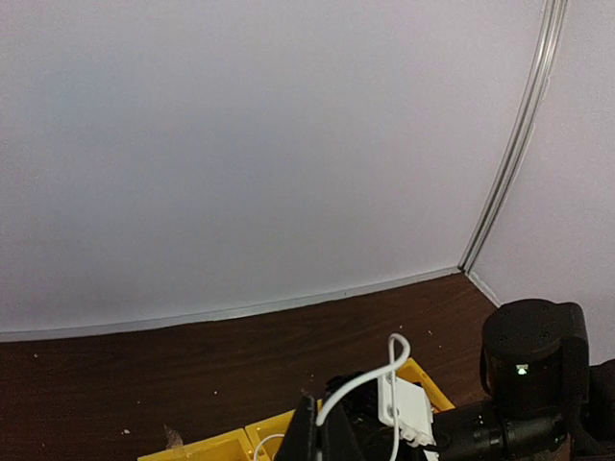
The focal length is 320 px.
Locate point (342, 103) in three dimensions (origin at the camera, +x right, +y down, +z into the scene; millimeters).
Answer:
(38, -193, 428)

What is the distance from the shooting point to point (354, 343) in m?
0.52

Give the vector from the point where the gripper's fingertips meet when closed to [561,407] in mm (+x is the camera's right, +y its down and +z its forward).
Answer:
(164, 60, 61)

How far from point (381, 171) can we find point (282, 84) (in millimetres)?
225

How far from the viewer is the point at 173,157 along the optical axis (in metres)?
0.38

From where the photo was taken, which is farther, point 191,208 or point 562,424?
point 191,208

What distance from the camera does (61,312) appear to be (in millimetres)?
416

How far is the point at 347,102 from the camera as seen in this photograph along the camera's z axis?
43.0 cm

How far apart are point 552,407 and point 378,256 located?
0.49 metres

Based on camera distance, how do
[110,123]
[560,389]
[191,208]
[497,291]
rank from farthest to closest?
[497,291] → [191,208] → [110,123] → [560,389]

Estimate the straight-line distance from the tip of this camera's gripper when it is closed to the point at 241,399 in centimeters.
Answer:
36.6

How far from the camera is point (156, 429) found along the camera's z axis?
334 mm

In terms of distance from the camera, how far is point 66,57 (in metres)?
0.25

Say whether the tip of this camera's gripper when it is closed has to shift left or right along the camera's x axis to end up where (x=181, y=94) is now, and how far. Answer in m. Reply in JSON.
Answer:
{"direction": "left", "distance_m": 0.162}

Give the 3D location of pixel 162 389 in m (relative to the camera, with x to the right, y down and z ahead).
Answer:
(-0.214, 0.209, 0.387)

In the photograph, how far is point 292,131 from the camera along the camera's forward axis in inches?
16.67

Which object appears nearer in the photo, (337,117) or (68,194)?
(68,194)

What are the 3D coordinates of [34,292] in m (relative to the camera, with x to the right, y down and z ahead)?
(-0.446, 0.083, 0.375)

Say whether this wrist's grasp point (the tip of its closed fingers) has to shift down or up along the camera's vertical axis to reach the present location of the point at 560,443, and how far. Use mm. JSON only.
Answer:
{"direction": "down", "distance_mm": 95}

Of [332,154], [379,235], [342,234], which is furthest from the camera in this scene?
[379,235]

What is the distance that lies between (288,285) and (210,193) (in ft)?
0.77

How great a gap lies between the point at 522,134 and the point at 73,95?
0.80m

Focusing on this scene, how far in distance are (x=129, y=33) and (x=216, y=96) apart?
13.6cm

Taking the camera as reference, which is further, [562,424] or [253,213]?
[253,213]

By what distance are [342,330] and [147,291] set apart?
332mm

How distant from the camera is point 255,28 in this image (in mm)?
325

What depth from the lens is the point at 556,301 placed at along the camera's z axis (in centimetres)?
55.7
